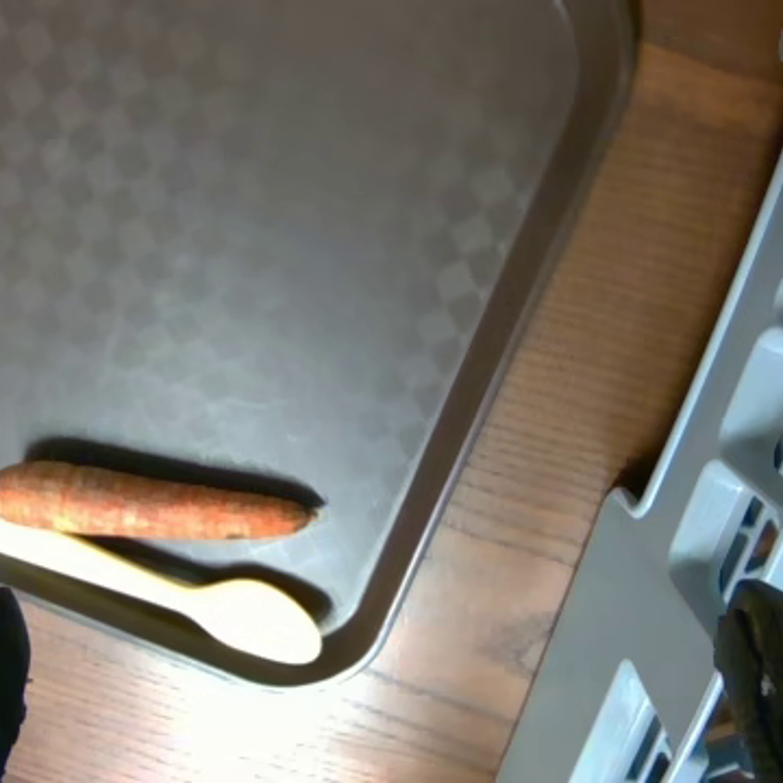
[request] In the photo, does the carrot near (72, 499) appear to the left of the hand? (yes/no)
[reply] yes
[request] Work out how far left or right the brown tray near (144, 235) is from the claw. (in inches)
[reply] Roughly 3.2 inches left for the brown tray near (144, 235).
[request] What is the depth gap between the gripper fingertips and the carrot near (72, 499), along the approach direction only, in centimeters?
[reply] 15.3 centimeters in the pointing direction.
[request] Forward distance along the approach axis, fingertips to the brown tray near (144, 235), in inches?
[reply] 7.5 inches.
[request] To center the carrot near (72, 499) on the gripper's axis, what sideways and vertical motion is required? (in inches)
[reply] Aligning the claw with the carrot near (72, 499) in the gripper's own frame takes 4.3 inches left and 3.1 inches down.
